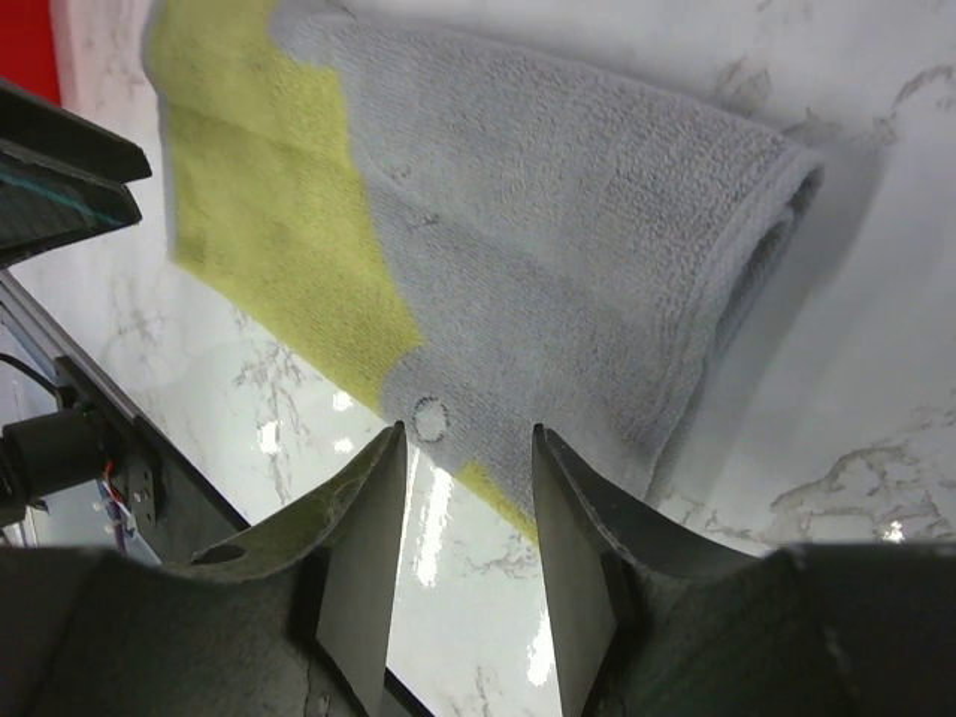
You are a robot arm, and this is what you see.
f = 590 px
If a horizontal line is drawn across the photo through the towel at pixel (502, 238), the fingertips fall below it.
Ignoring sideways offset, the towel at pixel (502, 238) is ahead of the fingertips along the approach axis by 5cm.
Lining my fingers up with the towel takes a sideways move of 1cm to the right.
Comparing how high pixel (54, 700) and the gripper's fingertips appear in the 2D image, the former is lower.
